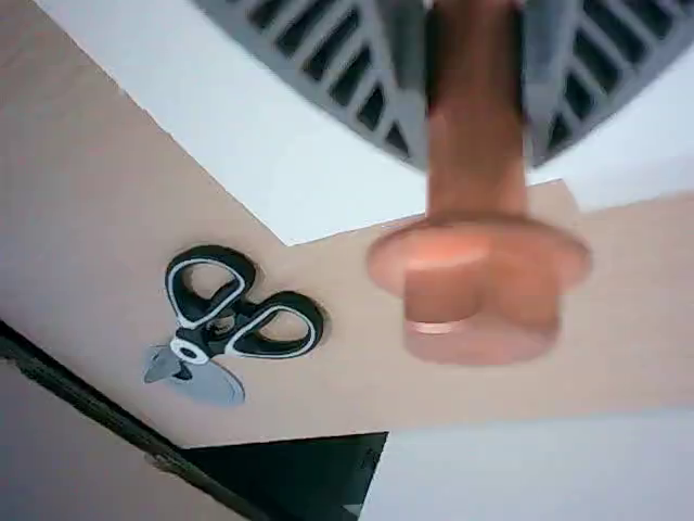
depth of the spot at pixel [89, 103] (centimetres)	25.5
distance between the spot at pixel [89, 103] and the spot at pixel [133, 113] (centimetres)	2.4
viewer distance to the spot at pixel [133, 113] (centimetres)	25.2
